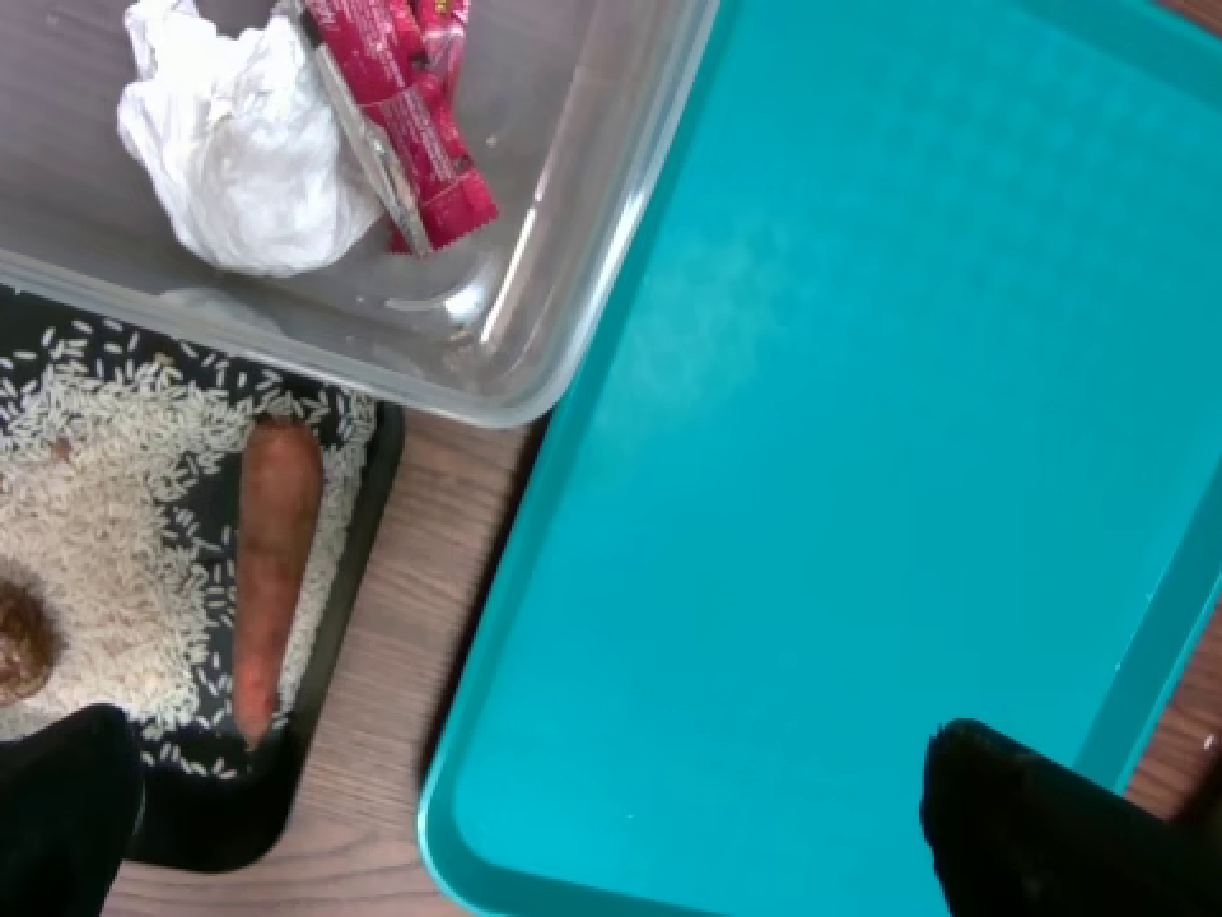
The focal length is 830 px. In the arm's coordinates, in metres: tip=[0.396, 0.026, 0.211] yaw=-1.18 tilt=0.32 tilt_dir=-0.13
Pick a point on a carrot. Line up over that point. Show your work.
Carrot: at (281, 497)
Where the gripper would land: (435, 447)
Offset right in the image ≈ -0.052 m
Offset up in the image ≈ -0.012 m
Image right, in the arm's axes = (cos(yaw), sin(yaw)) = (cos(-1.18), sin(-1.18)) = (0.381, -0.925)
Image up, in the arm's axes = (-sin(yaw), cos(yaw)) = (0.925, 0.381)
Move = offset right × image right + offset up × image up = -0.052 × (0.381, -0.925) + (-0.012) × (0.925, 0.381) = (-0.031, 0.044) m
Goal = tip + move = (0.396, 0.026) + (-0.031, 0.044) = (0.365, 0.070) m
Distance to move = √((-0.031)² + 0.044²) = 0.054 m
Lined up before the move (within 0.02 m)? 0.054 ≥ 0.02, so no
